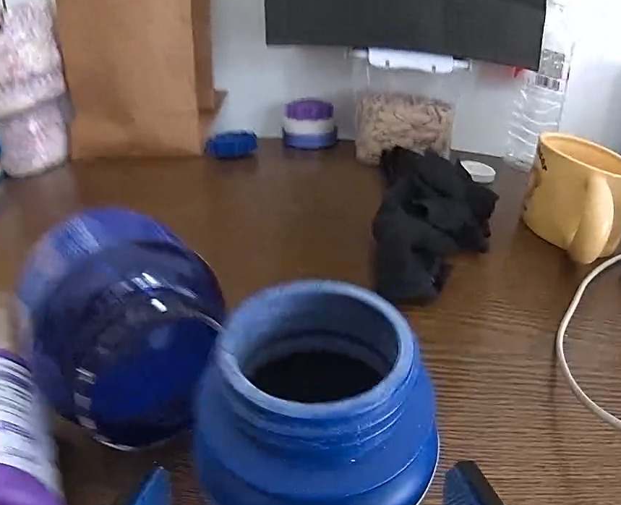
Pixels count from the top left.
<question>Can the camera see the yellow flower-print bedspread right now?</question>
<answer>No</answer>
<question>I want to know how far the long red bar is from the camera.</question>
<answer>Not found</answer>
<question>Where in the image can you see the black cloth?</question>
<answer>(427, 229)</answer>
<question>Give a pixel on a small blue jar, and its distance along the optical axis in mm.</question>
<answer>(319, 443), 76mm</answer>
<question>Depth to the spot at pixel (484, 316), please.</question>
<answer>249mm</answer>
